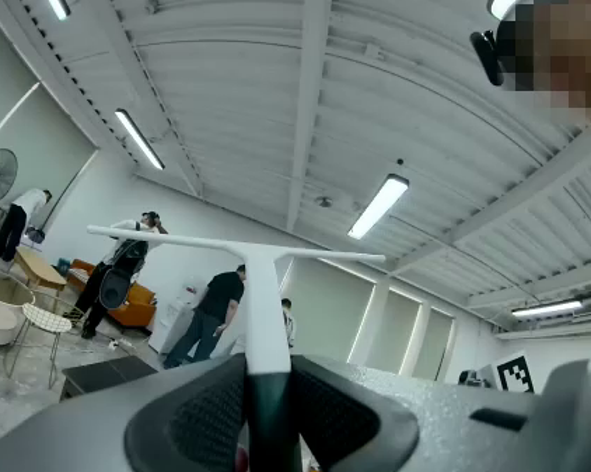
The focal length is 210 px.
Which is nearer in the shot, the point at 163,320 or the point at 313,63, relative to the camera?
the point at 313,63

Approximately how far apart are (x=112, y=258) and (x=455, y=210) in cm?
361.5

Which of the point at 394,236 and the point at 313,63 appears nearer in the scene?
the point at 313,63

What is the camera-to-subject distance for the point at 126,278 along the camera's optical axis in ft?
5.99

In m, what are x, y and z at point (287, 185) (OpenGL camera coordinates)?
(-0.093, 0.661, -2.744)

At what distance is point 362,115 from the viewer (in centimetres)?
153.8

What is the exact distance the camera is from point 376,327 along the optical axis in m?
3.29

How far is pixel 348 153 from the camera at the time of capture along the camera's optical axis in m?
1.93

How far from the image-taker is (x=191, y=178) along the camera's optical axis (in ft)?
10.68

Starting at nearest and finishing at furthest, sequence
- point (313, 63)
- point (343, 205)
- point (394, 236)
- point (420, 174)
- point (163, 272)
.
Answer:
1. point (313, 63)
2. point (420, 174)
3. point (343, 205)
4. point (394, 236)
5. point (163, 272)

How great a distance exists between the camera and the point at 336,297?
348.8cm

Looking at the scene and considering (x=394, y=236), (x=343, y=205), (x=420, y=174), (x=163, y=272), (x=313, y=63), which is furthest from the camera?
(x=163, y=272)

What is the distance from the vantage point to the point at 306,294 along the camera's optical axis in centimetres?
343.1

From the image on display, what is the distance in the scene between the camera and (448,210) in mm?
1996

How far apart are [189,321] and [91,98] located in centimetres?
402.5

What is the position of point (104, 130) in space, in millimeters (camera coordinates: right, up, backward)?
(-3418, 2056, -2773)

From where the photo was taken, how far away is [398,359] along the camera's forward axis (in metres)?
3.22

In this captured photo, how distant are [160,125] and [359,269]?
376.0 cm

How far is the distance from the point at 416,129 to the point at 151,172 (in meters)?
4.58

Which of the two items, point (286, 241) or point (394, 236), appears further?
point (286, 241)

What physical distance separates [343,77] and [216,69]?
1.07m

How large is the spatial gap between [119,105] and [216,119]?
1.76 metres

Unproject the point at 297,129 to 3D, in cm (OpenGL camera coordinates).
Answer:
(3.3, 88.0, -167.5)
